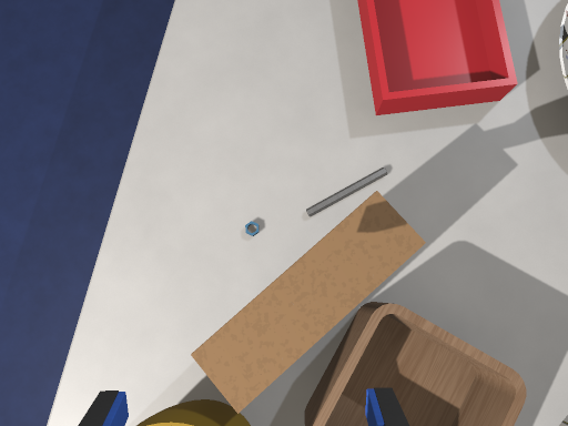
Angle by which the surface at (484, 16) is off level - 88 deg
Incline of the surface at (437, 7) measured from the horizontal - 0 deg
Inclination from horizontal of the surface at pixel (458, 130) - 0 deg
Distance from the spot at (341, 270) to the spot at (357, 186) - 107 mm
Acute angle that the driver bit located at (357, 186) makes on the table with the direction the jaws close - 28 deg
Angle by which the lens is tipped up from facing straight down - 10 deg
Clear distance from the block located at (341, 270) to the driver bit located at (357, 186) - 16 mm
